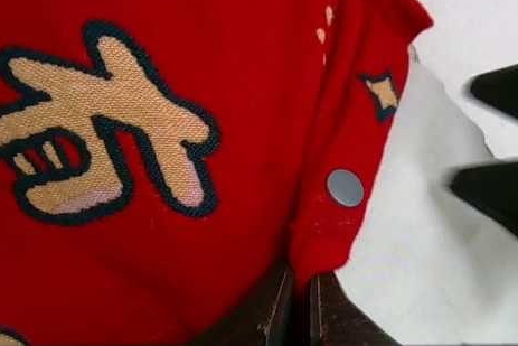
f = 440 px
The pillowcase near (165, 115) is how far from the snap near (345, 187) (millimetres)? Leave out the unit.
62
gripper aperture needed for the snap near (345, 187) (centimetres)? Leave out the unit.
1.4
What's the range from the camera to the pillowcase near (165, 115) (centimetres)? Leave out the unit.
13.8
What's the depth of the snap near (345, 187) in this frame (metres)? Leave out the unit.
0.149
